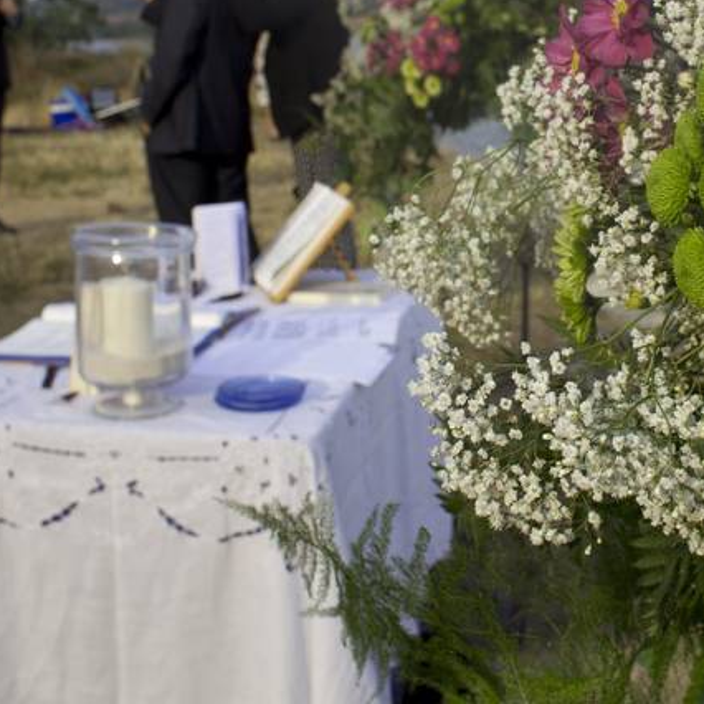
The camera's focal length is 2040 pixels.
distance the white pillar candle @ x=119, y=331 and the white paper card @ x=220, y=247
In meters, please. 0.56 m
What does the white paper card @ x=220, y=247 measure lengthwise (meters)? 0.13 m
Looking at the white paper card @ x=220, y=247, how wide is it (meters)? 0.08 m
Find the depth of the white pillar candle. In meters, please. 2.34 m
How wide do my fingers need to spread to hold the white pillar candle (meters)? 0.08 m
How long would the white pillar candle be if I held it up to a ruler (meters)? 0.13 m
